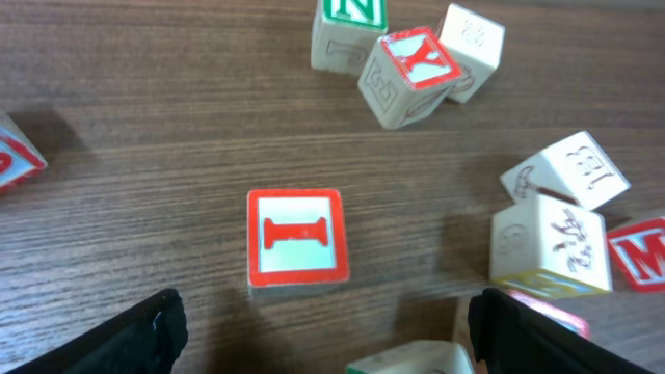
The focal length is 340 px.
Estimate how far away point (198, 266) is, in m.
0.122
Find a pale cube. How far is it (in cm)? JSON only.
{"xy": [411, 73], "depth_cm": 14.2}
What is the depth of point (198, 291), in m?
0.119
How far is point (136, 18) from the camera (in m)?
0.163
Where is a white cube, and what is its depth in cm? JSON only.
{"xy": [551, 263], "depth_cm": 12.0}
